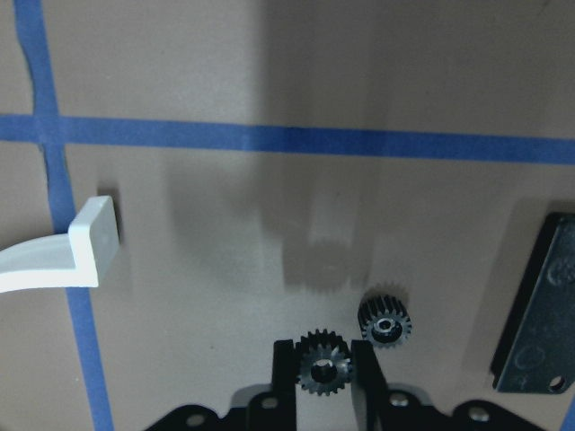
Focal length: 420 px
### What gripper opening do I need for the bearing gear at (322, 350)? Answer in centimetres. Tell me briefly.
Close to 1.8 cm.

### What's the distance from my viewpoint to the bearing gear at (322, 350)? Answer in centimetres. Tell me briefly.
14.4 cm.

